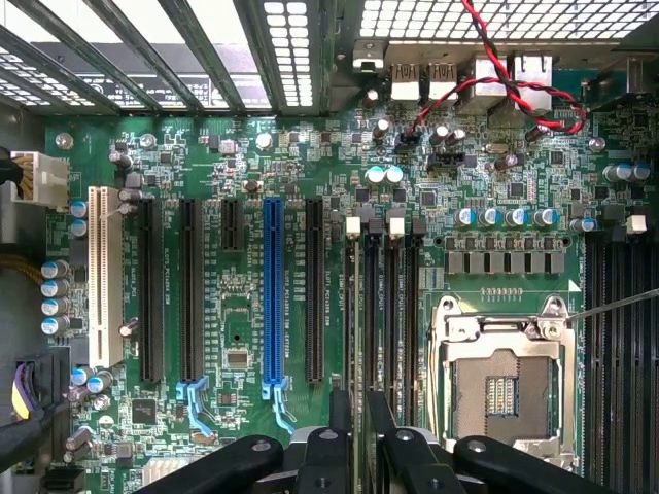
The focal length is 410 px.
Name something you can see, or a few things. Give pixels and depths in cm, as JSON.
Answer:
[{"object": "processor socket", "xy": [501, 376], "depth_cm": 20.7}]

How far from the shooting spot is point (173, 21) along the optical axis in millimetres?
121

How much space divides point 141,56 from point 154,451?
0.184 m

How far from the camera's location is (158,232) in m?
0.203

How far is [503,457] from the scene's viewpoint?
9.0 centimetres

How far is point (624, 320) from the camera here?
0.683 ft

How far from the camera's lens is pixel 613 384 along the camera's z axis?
208mm

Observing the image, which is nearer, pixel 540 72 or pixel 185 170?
pixel 540 72

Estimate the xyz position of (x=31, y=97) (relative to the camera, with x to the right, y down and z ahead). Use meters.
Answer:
(-0.133, -0.069, 0.180)

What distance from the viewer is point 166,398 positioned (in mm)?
205

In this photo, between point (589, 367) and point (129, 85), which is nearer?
point (129, 85)

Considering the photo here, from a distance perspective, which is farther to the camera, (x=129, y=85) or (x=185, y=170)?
(x=185, y=170)

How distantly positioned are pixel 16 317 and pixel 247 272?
4.34 inches

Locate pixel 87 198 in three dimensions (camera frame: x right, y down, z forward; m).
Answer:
(-0.122, -0.027, 0.203)

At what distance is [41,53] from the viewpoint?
0.466 ft

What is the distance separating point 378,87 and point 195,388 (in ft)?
0.566

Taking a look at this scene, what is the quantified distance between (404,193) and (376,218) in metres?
0.026

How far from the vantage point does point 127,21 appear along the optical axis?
0.122 meters
